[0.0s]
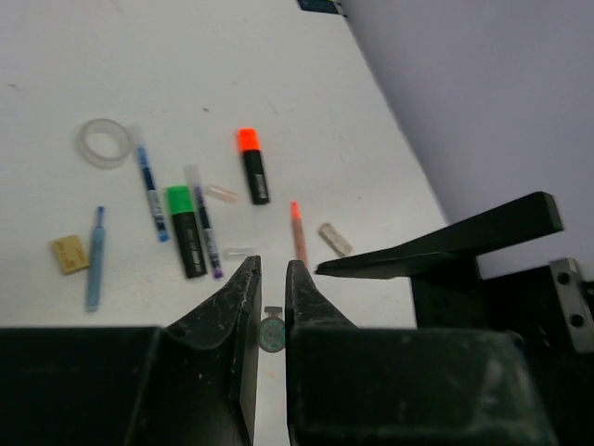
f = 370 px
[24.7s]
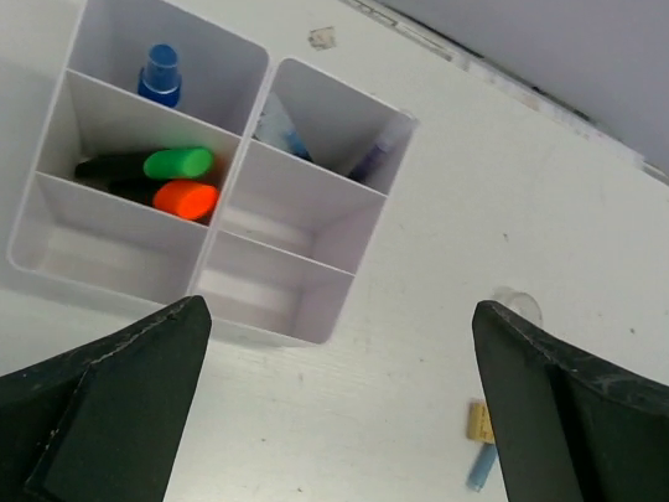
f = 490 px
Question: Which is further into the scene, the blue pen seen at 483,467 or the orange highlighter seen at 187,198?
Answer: the blue pen

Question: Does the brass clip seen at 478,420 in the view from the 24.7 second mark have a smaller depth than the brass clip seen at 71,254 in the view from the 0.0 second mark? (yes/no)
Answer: no

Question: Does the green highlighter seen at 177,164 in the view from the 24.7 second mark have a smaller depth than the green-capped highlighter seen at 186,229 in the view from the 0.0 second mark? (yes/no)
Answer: yes

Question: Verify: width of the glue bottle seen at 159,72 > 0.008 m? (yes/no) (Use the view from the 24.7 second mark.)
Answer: yes

